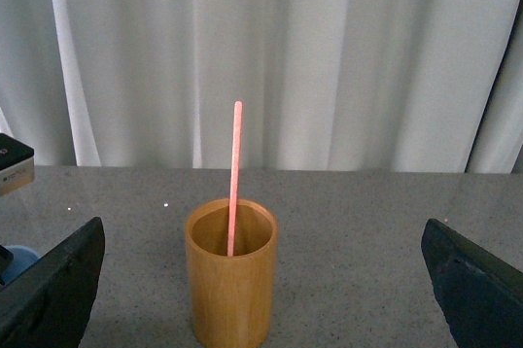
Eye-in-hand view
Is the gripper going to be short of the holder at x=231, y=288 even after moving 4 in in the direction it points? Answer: yes
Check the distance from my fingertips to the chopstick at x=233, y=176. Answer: 10.4 in
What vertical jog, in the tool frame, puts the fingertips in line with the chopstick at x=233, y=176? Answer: down 5.5 in
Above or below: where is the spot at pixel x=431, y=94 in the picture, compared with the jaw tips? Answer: above
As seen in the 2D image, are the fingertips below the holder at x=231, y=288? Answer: no
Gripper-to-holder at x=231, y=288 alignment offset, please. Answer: left 0.1 in and down 7.6 in
